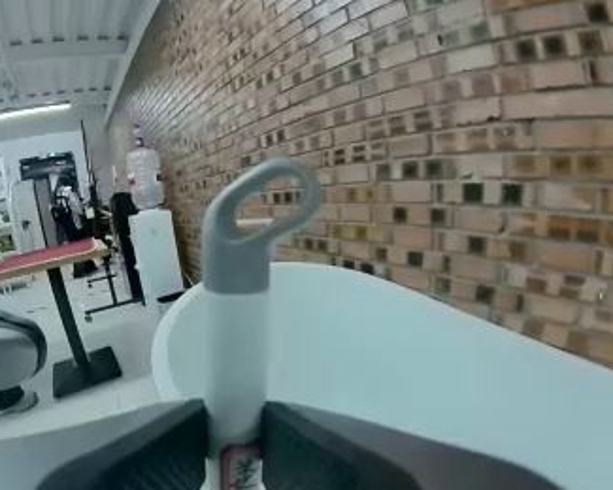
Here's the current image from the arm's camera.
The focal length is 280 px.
Could you work out the distance between the spot at (393,66) and the spot at (61,166), in meters?
4.75 metres
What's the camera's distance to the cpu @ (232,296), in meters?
I don't see any cpu in this image.
